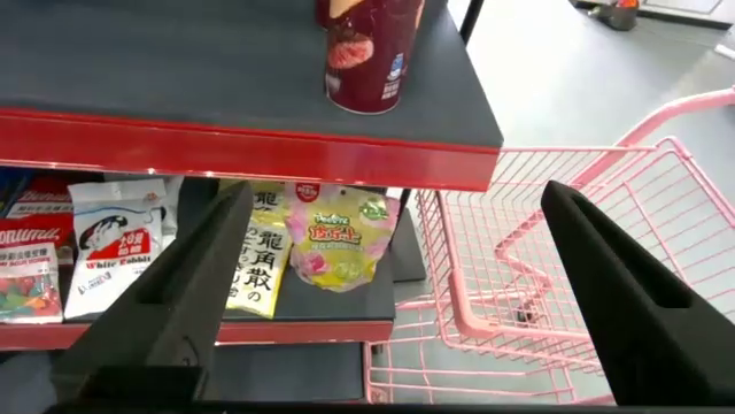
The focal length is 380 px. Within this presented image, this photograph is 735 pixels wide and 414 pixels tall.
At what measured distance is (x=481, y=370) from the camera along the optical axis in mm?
1147

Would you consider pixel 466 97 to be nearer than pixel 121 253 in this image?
Yes

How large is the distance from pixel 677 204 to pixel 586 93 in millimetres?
964

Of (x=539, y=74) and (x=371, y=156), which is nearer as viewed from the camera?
(x=371, y=156)

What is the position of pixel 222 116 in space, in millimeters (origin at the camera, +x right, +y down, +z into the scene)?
(-102, -67, 273)

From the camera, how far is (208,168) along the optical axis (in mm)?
284

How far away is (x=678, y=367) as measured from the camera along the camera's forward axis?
68mm

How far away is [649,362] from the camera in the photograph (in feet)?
0.247

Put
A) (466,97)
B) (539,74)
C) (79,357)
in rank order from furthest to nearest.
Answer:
(539,74) → (466,97) → (79,357)

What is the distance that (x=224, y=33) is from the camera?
1.139 ft

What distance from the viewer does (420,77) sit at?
13.69 inches

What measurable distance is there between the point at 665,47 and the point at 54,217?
4.158 meters

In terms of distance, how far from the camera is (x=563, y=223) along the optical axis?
0.112 meters

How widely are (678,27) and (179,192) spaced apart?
4.447 m

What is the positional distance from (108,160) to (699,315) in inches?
12.81

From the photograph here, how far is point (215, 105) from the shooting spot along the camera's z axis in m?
0.279

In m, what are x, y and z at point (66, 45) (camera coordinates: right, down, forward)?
(-0.236, -0.131, 0.299)

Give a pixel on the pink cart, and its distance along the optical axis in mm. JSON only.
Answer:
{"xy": [462, 301], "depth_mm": 458}
